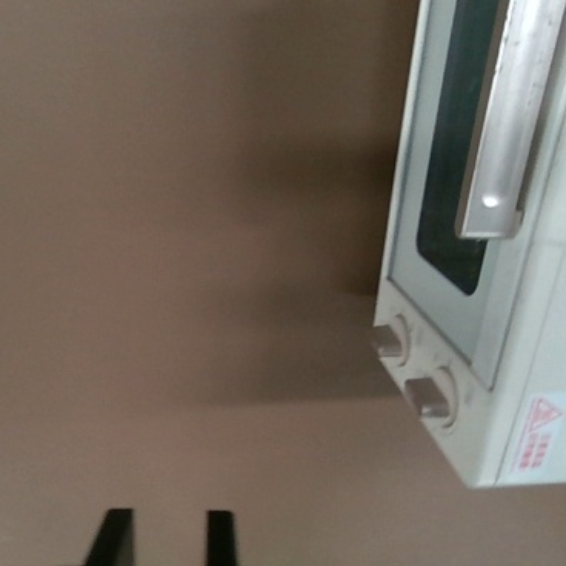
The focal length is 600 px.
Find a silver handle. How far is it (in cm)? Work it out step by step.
Position in the image: (522, 48)
Edge pixels: (484, 91), (541, 104)
Apparent size = √((541 - 484)² + (104 - 91)²) = 58 px
Real size ≈ 2.5 cm
Distance = focal length × real size / apparent size = 600 × 2.5 / 58 = 25.9 cm
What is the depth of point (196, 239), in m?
0.45
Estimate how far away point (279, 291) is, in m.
0.48
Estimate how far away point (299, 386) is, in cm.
52.8
